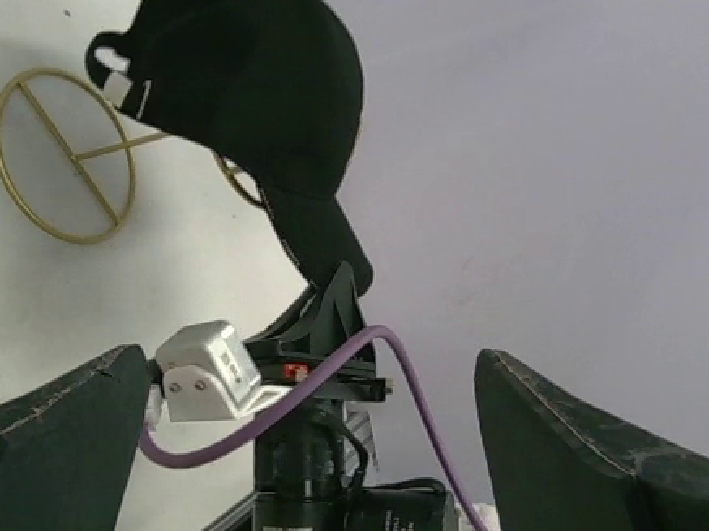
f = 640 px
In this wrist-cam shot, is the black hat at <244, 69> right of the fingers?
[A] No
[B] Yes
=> A
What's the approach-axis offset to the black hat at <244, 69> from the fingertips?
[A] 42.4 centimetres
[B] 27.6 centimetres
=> B
